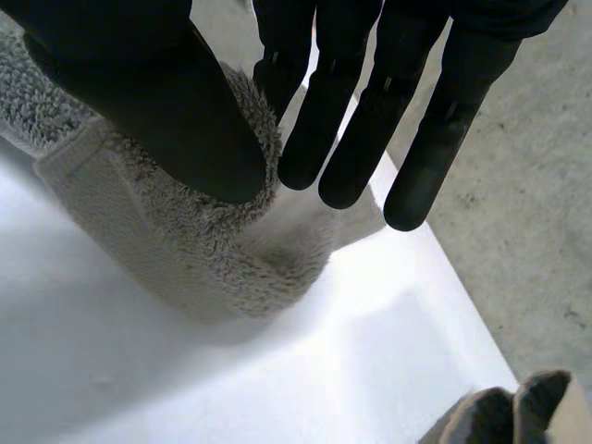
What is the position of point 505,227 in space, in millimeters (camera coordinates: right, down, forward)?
(317, 12, 540)

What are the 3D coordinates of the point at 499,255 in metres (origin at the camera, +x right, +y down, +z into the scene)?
(0.310, 0.055, 0.543)

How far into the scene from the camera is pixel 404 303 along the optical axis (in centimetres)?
34.6

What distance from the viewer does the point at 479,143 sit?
1.853ft

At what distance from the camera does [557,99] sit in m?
0.508

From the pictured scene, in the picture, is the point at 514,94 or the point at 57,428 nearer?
the point at 57,428

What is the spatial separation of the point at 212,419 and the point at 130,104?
0.419 ft

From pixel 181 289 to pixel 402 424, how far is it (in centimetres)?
17.9

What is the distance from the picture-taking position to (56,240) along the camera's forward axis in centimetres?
13.7

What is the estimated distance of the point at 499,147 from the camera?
54.9cm

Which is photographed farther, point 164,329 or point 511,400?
point 511,400

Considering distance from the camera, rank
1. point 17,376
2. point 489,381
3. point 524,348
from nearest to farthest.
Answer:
point 17,376, point 489,381, point 524,348

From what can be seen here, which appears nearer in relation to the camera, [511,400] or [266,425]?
[266,425]

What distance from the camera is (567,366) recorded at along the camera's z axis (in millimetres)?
490

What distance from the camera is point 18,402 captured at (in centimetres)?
10.6

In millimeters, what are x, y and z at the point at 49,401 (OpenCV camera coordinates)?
(-75, 56, 111)

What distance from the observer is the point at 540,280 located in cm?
51.1

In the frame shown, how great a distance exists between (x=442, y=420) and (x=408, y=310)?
0.312 ft

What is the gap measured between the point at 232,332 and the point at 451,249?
497mm

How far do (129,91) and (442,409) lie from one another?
325 millimetres

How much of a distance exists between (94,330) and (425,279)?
14.94 inches

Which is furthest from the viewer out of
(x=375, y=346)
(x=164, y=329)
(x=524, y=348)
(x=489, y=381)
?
(x=524, y=348)

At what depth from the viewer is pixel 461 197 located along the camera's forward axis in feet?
1.897
